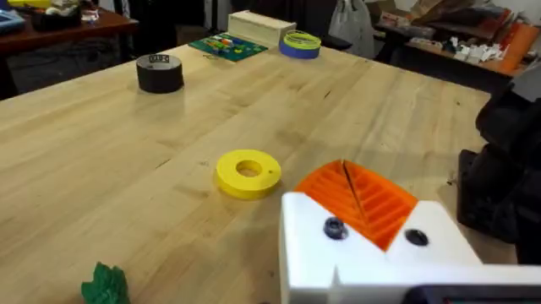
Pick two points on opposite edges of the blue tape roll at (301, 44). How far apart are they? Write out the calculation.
True span ≈ 11.7 cm
Opposite edges: (280, 40), (319, 48)
Span in pixels = sqrt((319 - 280)^2 + (48 - 40)^2) = 40 px
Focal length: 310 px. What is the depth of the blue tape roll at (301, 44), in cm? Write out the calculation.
Distance from the camera = focal length * true span / span in pixels = 310 * 11.7 / 40 = 90.7 cm
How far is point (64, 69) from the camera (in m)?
2.639
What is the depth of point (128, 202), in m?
0.369
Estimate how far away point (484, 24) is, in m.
1.647
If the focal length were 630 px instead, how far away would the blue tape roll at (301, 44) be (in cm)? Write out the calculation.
Distance from the camera = focal length * true span / span in pixels = 630 * 11.7 / 40 = 184.3 cm
